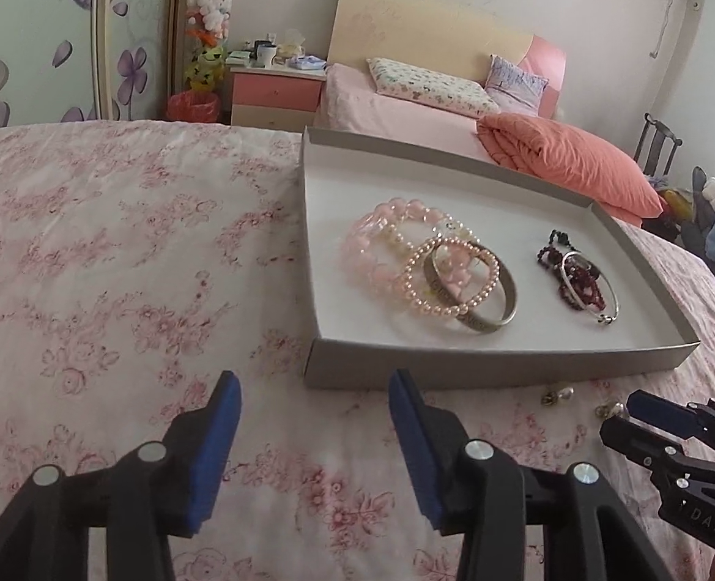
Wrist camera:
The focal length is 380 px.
Query: Checking: how far is the spot at (237,15) from the spot at (495,173) (cm)? Return JSON.
Result: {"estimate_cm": 200.3}
Query: Checking: how far is the spot at (555,221) from the spot at (313,54) (cm)? Return JSON.
Result: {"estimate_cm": 196.7}
Query: Checking: how far is the spot at (288,152) from the spot at (190,86) (cm)? Return JSON.
Result: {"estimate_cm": 184.1}
Query: how about the spot at (555,221), is it farther than 67 cm from the camera
Return JSON.
Result: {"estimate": false}
Query: Tell me how far into the scene the spot at (313,54) sits, measured from the camera. Measure in cm. Return JSON.
Result: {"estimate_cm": 180.1}
Query: Is it the spot at (237,15) or the spot at (180,511) that's closer to the camera? Return JSON.
Result: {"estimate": "spot at (180,511)"}
Query: Can you tell how far the spot at (190,86) is from the camera (cm)? Return JSON.
Result: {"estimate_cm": 164.7}
